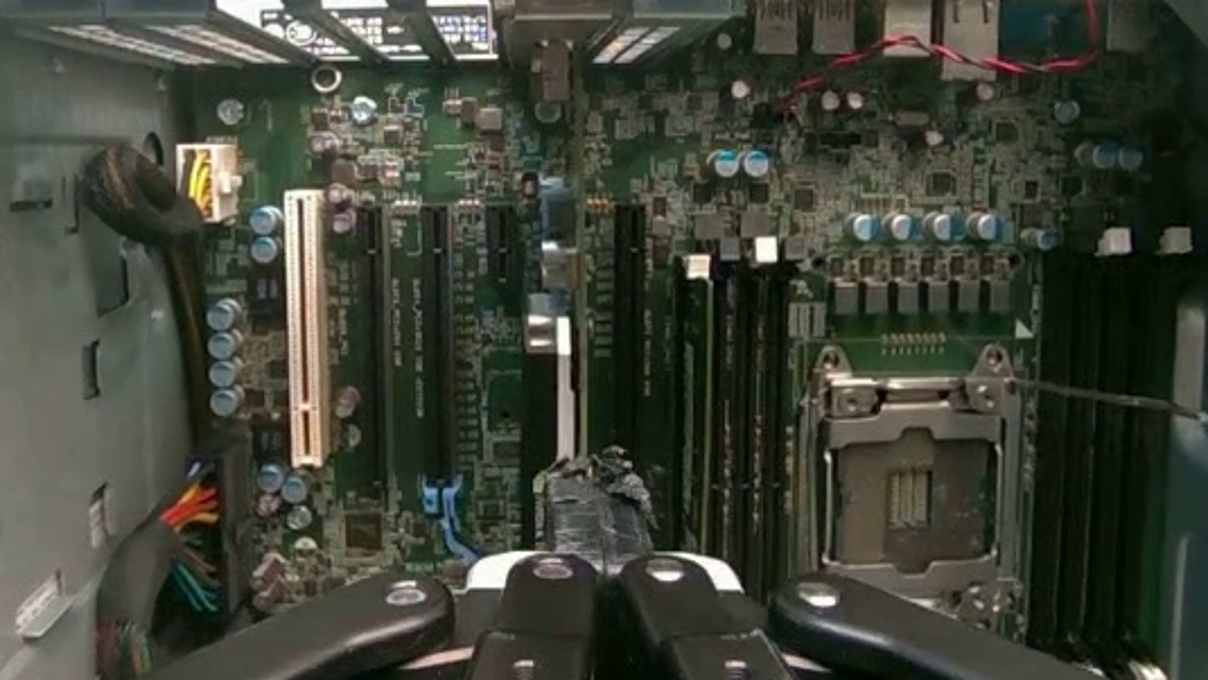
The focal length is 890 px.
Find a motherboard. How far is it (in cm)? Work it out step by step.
Pixel: (734, 274)
Endpoints: (208, 290), (1041, 317)
Apparent size = √((1041 - 208)² + (317 - 290)²) = 833 px
Actual size ≈ 27.3 cm
Distance = focal length × actual size / apparent size = 890 × 27.3 / 833 = 29.2 cm
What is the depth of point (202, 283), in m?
0.281
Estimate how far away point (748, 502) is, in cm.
29.3
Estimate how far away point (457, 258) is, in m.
0.286
